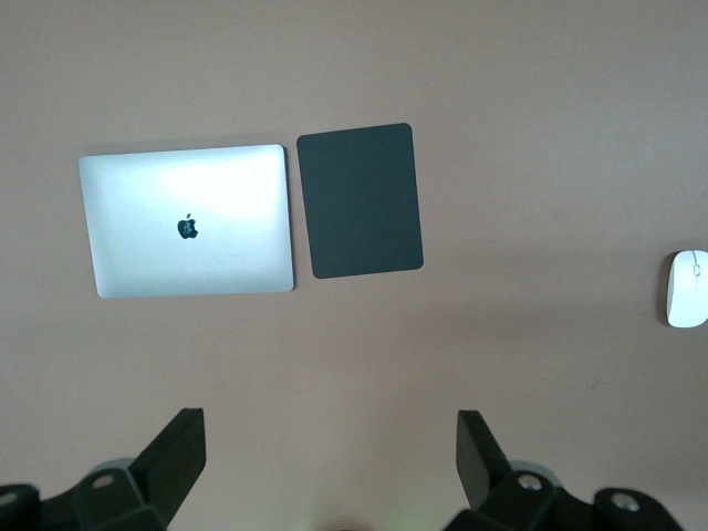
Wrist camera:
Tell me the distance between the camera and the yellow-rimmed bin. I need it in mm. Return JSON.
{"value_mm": null}

How much distance separates the camera from the point at (x=655, y=23)? I need it in mm. Return JSON.
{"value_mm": 569}

Could you estimate how far the mouse is from the camera? I need it in mm. Return JSON.
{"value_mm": 599}

